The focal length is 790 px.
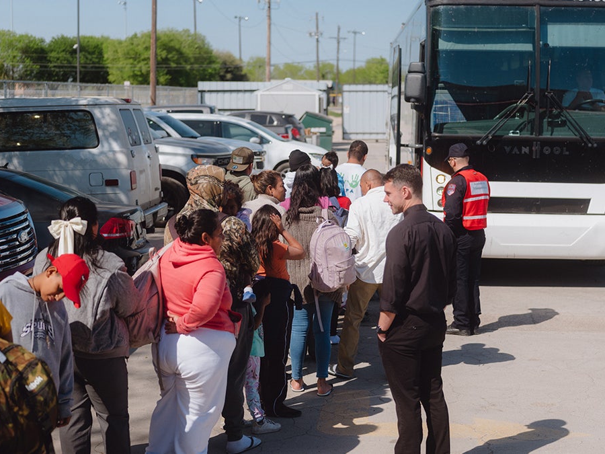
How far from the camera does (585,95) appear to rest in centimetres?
964

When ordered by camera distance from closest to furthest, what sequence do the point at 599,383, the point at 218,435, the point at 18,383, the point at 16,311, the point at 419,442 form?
1. the point at 18,383
2. the point at 16,311
3. the point at 419,442
4. the point at 218,435
5. the point at 599,383

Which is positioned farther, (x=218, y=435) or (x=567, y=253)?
(x=567, y=253)

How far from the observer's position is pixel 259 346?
17.9 ft

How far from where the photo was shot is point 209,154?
15.1 m

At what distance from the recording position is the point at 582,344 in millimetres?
7838

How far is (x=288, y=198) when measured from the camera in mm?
7982

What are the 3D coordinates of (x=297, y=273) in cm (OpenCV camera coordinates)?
(-4, 37, 621)

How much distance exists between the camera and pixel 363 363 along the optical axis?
23.9ft

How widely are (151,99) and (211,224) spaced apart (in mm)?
32857

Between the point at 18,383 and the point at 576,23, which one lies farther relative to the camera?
the point at 576,23

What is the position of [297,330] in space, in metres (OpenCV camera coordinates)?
(-0.04, 0.83, 6.35)

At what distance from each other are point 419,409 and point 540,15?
6640 mm

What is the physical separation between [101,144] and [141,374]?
16.3 ft

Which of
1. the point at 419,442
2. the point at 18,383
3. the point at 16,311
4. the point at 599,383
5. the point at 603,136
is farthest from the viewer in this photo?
the point at 603,136

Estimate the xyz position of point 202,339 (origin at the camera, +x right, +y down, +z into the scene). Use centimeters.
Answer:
(-57, 64, 449)

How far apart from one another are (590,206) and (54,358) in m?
7.78

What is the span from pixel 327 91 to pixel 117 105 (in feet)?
142

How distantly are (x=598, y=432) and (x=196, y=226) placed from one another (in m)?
3.28

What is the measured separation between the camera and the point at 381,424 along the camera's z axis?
5778mm

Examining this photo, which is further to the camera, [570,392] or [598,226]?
[598,226]

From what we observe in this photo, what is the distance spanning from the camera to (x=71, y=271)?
3799 mm

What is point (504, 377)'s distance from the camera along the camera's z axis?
269 inches
